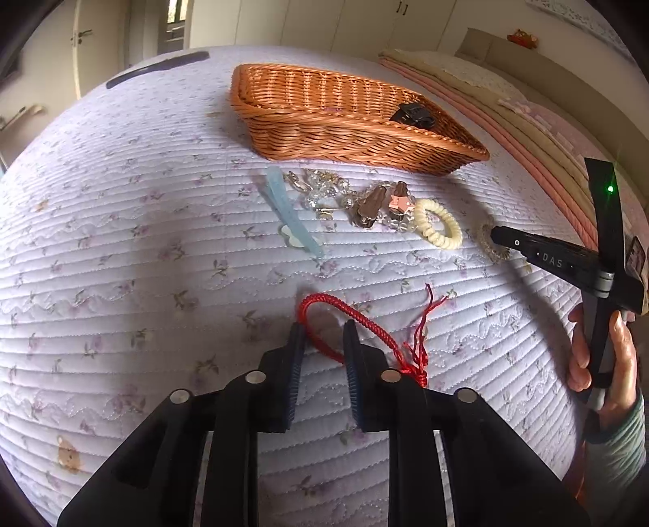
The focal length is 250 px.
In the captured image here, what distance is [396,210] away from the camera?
0.632 ft

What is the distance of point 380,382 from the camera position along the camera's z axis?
73 mm

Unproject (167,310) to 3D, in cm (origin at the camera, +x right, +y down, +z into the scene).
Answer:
(-8.2, 2.2, 11.2)

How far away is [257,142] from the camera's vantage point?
7.43 inches

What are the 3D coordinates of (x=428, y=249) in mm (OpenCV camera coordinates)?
(82, -15, 184)

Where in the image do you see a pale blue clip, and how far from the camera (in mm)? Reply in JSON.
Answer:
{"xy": [290, 211], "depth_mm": 171}

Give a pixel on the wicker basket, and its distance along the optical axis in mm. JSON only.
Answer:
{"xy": [316, 134], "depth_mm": 178}

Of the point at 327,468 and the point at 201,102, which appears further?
the point at 201,102

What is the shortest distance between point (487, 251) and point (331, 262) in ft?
0.541

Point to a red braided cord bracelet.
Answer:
(357,320)

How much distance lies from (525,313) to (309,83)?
36.6 cm

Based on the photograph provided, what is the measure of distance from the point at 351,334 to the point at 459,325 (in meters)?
0.088

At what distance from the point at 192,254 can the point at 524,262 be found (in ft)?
1.045

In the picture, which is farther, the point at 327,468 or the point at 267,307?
the point at 267,307

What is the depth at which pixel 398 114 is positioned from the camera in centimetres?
20.0

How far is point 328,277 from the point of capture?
14.8cm

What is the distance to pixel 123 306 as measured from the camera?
0.342 feet

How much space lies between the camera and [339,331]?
12.9 cm

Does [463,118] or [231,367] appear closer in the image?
[231,367]

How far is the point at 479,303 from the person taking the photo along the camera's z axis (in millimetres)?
163

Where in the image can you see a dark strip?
(161, 67)
